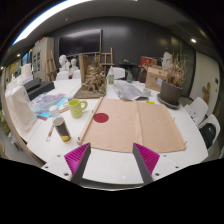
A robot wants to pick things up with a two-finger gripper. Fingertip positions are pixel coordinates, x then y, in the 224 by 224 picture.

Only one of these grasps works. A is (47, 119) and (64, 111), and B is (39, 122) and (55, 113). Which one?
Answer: A

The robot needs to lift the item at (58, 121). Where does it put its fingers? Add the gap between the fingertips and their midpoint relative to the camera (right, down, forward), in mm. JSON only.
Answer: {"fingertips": [[49, 118], [62, 112]], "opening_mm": 61, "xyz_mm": [-216, 15, 282]}

